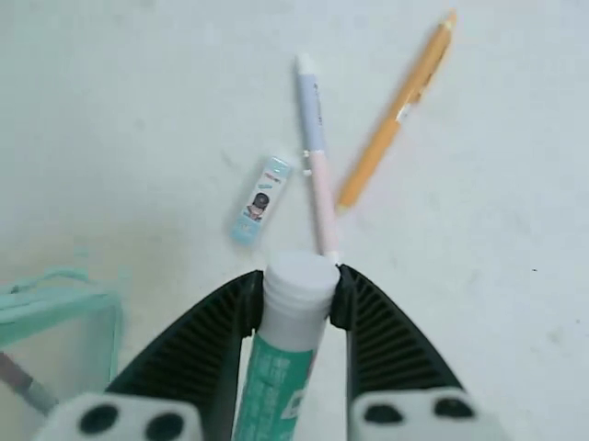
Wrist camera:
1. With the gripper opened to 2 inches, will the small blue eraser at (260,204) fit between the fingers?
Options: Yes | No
Yes
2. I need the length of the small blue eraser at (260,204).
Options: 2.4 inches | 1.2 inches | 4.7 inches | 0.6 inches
2.4 inches
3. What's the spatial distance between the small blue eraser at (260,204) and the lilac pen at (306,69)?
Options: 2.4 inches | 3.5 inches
3.5 inches
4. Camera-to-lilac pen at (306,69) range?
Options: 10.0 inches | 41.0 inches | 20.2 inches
10.0 inches
